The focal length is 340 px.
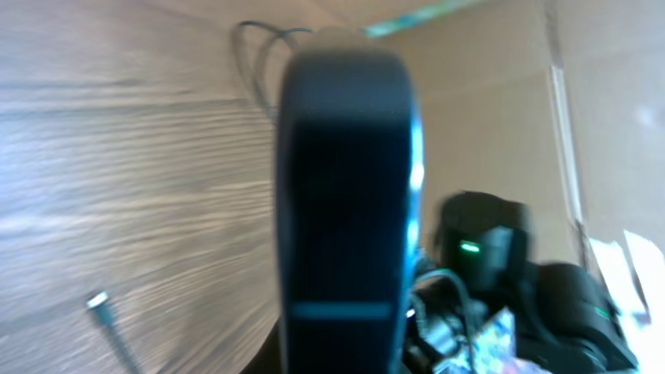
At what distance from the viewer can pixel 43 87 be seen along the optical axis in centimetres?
27.2

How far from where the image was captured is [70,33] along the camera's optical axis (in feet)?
0.966

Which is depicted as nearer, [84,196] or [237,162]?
[84,196]

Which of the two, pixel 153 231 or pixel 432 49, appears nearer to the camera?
pixel 153 231

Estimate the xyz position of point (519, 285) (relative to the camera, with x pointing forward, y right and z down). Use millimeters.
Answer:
(267, 148, 78)

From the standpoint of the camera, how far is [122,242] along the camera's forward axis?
0.309 m

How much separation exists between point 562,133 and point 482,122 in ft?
0.603

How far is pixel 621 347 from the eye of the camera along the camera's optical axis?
0.247 m

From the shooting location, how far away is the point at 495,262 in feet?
0.846

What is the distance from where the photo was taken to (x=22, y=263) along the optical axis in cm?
24.6

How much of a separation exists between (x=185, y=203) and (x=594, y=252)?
0.925m

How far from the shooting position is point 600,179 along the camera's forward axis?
0.788m

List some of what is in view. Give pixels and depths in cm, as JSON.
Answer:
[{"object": "phone", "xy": [349, 177], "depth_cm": 4.3}]

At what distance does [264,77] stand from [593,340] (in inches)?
19.64

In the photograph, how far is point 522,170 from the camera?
0.861 meters

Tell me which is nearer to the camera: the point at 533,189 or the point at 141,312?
the point at 141,312

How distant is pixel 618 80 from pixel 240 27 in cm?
81.3

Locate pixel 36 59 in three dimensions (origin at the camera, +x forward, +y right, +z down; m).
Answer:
(0.271, -0.240, -0.104)
